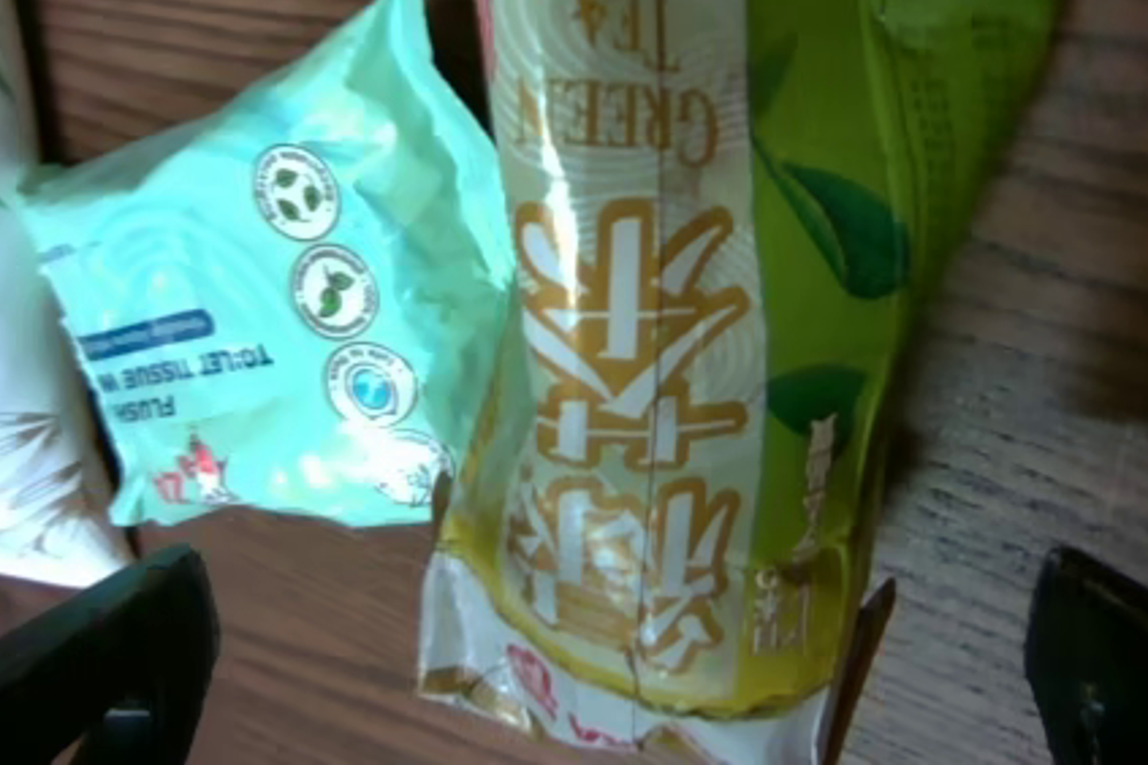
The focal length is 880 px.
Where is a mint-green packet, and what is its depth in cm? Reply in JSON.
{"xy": [278, 250], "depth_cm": 13.1}
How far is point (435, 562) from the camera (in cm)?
10.2
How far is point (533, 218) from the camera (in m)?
0.070
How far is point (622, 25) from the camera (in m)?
0.068
